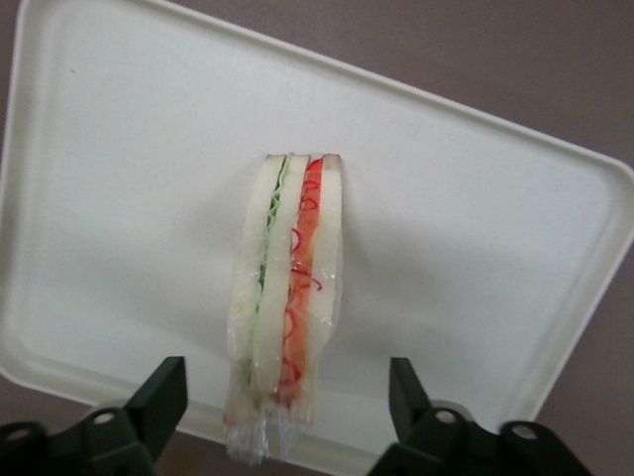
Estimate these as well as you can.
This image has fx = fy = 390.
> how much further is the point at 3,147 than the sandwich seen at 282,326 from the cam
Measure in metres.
0.067 m
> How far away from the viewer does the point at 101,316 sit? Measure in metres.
0.264 m
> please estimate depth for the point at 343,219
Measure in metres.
0.241 m
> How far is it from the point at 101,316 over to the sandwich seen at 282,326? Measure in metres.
0.163 m
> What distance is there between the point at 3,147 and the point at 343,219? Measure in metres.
0.217 m
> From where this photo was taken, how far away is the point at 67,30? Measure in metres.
0.220 m
